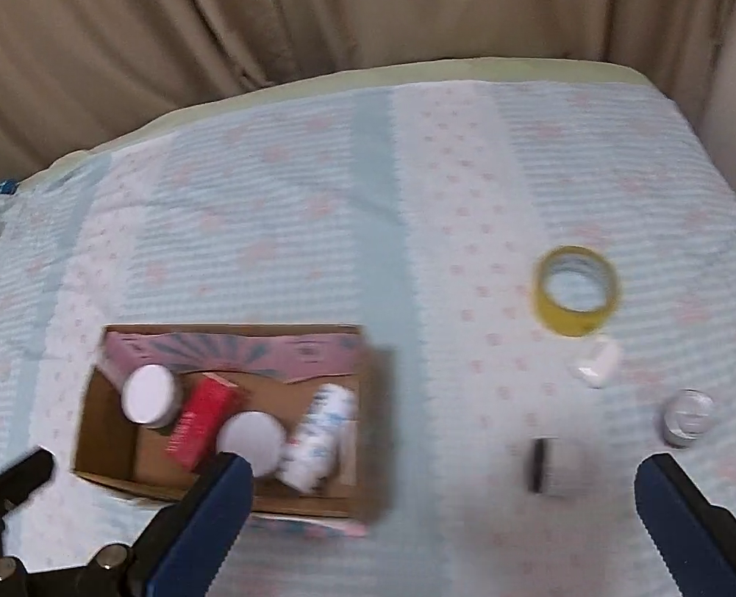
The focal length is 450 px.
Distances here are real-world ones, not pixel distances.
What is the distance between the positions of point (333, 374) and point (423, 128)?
0.395 meters

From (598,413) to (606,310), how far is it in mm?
104

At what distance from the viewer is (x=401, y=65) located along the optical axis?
0.746m

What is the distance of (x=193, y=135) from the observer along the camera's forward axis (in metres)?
0.748

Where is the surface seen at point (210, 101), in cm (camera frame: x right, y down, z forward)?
(-34.6, -41.5, 85.6)

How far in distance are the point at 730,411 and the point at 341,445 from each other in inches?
15.79

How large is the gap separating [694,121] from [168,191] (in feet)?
3.337

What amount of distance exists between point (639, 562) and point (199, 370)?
490mm

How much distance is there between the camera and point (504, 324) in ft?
1.506

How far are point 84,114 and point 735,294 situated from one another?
1.251 meters

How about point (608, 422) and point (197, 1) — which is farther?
point (197, 1)

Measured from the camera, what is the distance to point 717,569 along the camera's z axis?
0.169 ft

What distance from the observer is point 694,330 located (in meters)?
0.403

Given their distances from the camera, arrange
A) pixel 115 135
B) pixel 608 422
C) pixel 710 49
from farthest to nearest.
pixel 115 135 > pixel 710 49 > pixel 608 422

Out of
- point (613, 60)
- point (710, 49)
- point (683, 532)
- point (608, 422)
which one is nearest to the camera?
point (683, 532)

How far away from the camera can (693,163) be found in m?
0.529

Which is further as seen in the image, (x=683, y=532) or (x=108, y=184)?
(x=108, y=184)

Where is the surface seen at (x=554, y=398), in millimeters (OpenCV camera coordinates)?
(181, 98, 407)

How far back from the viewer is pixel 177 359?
465mm

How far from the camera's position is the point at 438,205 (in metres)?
0.556

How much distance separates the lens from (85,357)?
548mm

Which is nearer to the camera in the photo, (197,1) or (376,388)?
(376,388)

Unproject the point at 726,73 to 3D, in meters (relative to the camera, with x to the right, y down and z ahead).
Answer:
(0.650, -0.453, 0.573)
